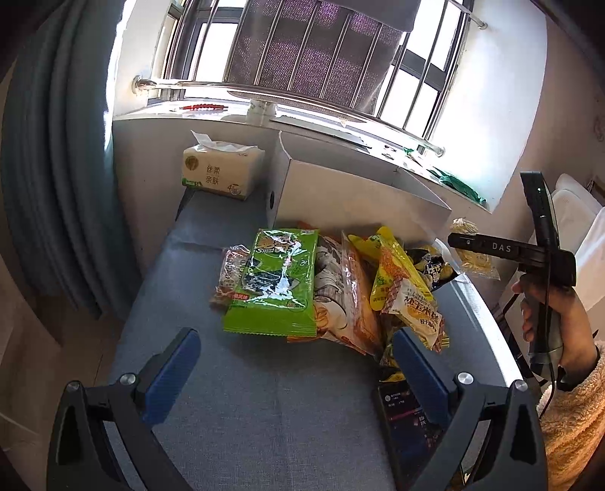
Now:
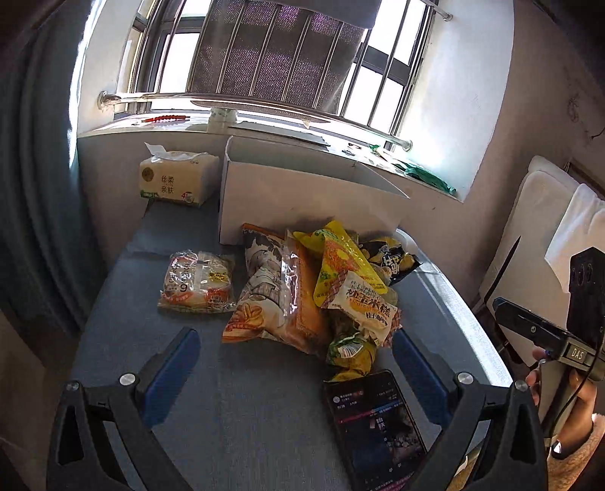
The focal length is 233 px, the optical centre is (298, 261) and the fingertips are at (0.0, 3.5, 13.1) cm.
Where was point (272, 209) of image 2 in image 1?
[328, 210]
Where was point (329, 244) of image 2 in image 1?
[384, 250]
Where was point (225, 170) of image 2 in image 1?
[283, 166]
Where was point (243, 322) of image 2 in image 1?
[310, 323]
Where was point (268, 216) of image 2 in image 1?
[321, 216]
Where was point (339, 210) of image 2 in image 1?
[389, 216]
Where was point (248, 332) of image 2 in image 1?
[313, 332]
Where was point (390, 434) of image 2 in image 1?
[429, 432]
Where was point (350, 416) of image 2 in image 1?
[399, 414]
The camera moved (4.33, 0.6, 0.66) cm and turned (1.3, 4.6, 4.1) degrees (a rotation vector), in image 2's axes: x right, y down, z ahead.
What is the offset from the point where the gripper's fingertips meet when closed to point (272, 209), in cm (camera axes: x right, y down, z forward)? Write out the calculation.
Same point in image 1: (328, 210)
Lens distortion: small
Without the rotation = (328, 210) rotated by (-1.3, -4.6, -4.1) degrees = (306, 214)
Shift in x = 306 − 272 = 34 px
Pixels from centre = 306 − 298 = 8 px
Depth = (focal length × move right − pixels from centre × move ahead) / shift = (233 × 4.33 − 8 × 0.66) / 34 = (1008.89 − 5.28) / 34 = 1003.61 / 34 = 29.5 cm
Right of the camera ≈ -3.2 cm
Down from the camera ≈ -6.8 cm
Offset = (right, down, depth) − fingertips = (-3.2, -6.8, 29.5) − (0.0, 3.5, 13.1) = (-3.2, -10.3, 16.4) cm
Between the fingers? no
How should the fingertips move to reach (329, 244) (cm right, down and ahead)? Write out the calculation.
Same point in image 1: (384, 250)
Lens distortion: too large to triangulate
Estimated depth ≈ 25.2 cm
Right of the camera = (x − centre x) × depth / focal length = (329 − 298) × 25.2 / 233 = 3.4 cm
Down from the camera = (y − centre y) × depth / focal length = (244 − 261) × 25.2 / 233 = -1.8 cm
Offset = (right, down, depth) − fingertips = (3.4, -1.8, 25.2) − (0.0, 3.5, 13.1) = (3.4, -5.3, 12.1) cm
Between the fingers? no
